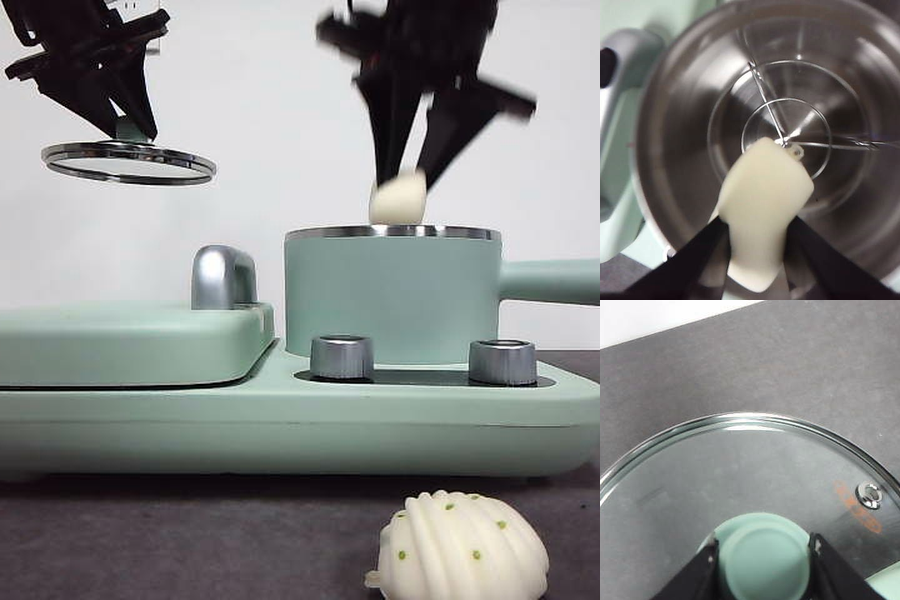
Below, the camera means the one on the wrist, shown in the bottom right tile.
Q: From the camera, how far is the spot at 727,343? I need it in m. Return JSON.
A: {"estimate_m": 0.481}
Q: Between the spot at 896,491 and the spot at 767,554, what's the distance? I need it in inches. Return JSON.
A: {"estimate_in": 3.3}
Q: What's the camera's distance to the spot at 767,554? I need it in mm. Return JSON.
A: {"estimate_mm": 107}
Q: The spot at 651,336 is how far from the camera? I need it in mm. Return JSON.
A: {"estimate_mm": 481}
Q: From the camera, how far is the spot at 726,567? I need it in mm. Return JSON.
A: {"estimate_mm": 104}
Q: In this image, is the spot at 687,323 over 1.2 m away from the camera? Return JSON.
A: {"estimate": false}
